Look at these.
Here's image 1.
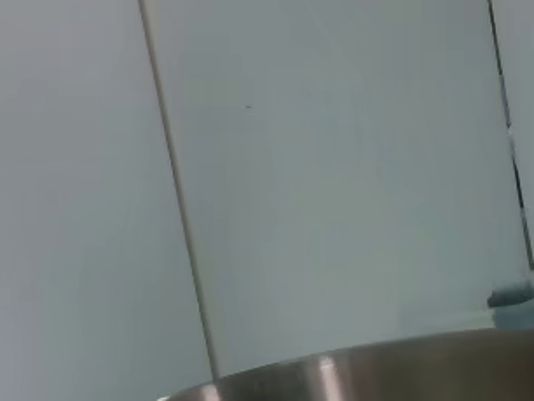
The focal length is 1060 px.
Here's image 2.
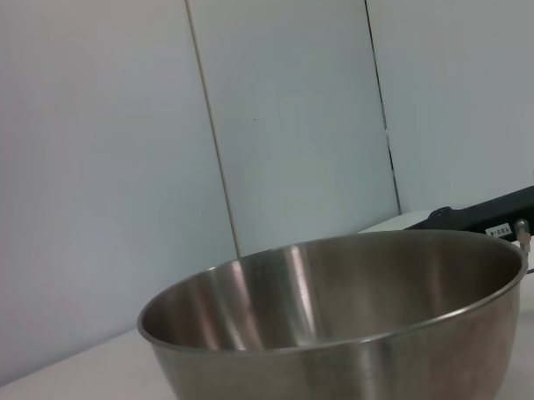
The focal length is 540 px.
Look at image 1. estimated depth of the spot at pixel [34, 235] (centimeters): 60.0
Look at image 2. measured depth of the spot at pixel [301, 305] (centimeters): 37.9
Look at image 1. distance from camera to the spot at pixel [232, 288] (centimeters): 69.3
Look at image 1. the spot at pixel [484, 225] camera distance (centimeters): 86.9
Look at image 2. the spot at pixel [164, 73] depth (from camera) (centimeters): 61.1
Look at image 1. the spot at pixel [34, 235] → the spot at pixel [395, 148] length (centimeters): 30.9
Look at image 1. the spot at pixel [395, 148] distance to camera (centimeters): 80.1
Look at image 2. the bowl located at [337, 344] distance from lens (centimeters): 19.9
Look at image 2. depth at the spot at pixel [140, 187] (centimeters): 59.3
